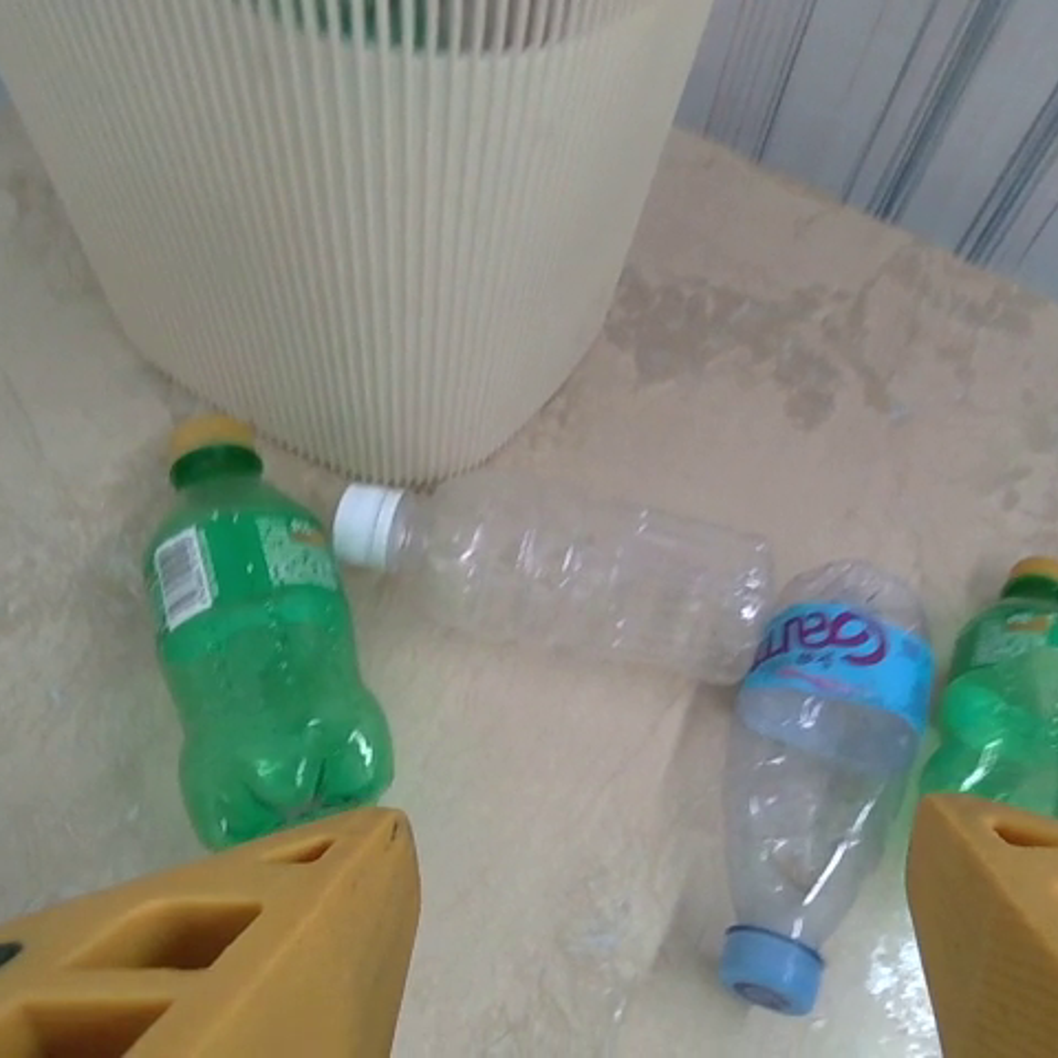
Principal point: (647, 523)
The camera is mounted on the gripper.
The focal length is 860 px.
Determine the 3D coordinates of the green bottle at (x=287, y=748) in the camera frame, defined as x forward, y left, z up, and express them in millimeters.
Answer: (252, 106, -66)
